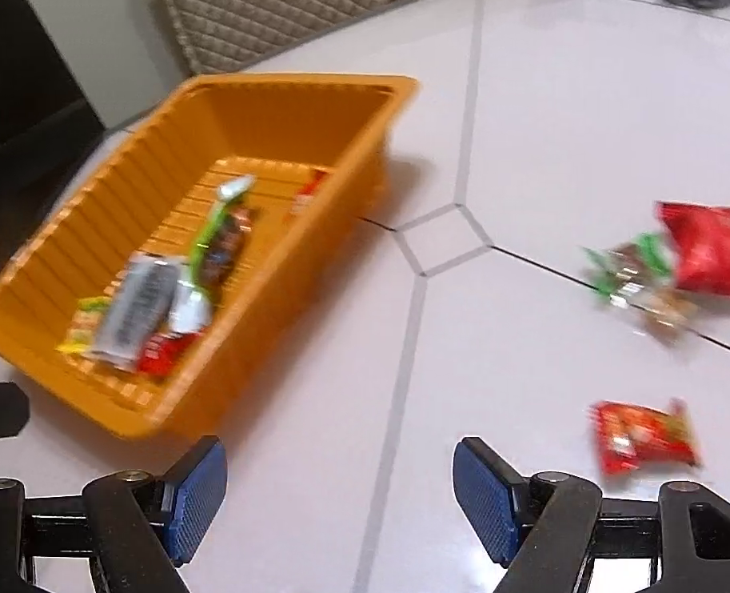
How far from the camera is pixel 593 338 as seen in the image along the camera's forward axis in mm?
286

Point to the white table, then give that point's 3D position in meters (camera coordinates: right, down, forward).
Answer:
(620, 136), at (0.178, -0.110, 0.377)

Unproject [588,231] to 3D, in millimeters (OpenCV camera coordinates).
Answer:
(130, -38, 331)

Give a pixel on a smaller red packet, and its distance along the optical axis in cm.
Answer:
(646,433), 22.6 cm

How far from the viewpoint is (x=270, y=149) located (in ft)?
1.49

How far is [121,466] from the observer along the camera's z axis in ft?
1.02

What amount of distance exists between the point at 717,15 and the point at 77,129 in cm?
269.3

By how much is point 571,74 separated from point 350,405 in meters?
0.32

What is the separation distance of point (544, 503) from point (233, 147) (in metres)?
0.43

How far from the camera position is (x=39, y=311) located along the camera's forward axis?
372 millimetres

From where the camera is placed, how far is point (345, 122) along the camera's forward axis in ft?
1.31

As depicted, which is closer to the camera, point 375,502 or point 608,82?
point 375,502

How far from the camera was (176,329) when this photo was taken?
351mm

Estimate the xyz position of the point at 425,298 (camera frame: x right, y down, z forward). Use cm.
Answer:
(3.4, 0.1, 33.2)

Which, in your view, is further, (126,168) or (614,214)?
(126,168)

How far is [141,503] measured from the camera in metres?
0.09

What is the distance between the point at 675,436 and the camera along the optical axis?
22.2cm

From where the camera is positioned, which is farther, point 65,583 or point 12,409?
point 65,583

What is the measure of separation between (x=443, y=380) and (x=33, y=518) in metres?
0.23
